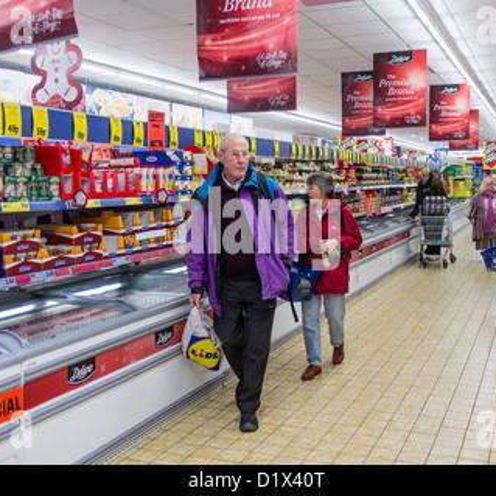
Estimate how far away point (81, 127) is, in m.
4.309
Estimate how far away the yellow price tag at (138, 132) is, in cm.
496.7
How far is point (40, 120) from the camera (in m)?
3.949
